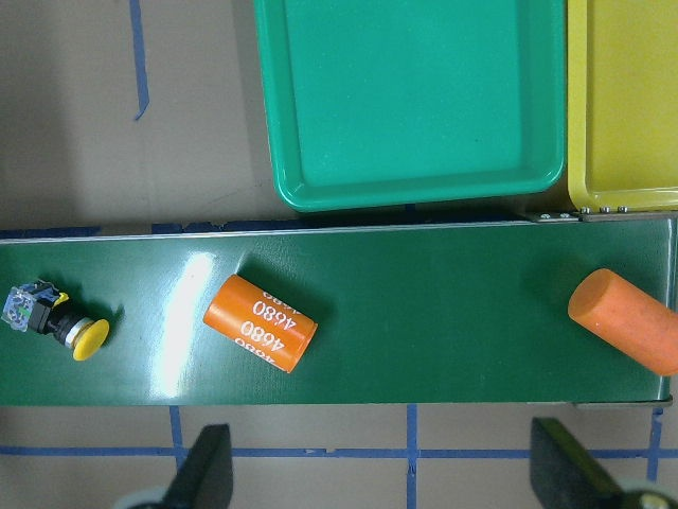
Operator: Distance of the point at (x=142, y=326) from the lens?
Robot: The point at (x=142, y=326) sits about 42.3cm away.
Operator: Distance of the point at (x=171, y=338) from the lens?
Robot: The point at (x=171, y=338) sits about 42.3cm away.
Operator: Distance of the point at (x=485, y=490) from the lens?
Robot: The point at (x=485, y=490) sits about 50.5cm away.
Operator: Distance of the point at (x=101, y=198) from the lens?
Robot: The point at (x=101, y=198) sits about 48.0cm away.
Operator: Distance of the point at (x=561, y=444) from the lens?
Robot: The point at (x=561, y=444) sits about 12.6cm away.
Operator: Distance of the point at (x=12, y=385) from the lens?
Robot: The point at (x=12, y=385) sits about 44.4cm away.
